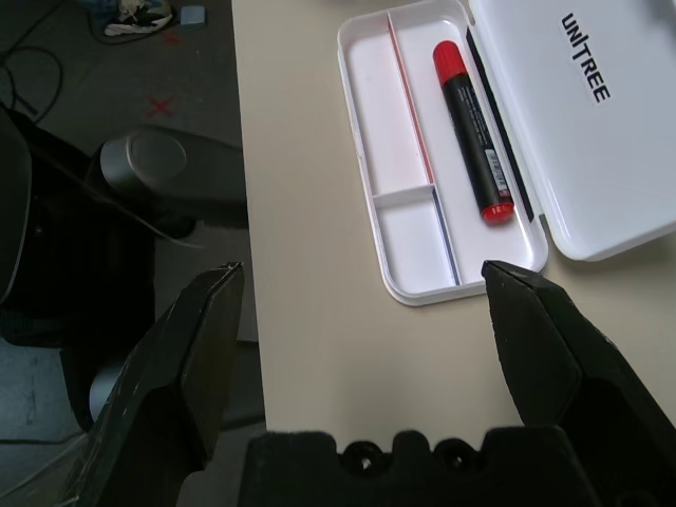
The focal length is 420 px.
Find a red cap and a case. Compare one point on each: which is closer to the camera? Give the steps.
Red cap: pixel (449, 63), depth ≈ 25.8 cm
Case: pixel (585, 155), depth ≈ 20.4 cm
Compare the depths: 20.4 < 25.8
Answer: case
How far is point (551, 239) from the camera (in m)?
0.232
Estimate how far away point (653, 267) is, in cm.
21.8
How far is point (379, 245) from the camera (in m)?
0.234
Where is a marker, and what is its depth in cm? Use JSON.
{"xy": [484, 169], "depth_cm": 23.2}
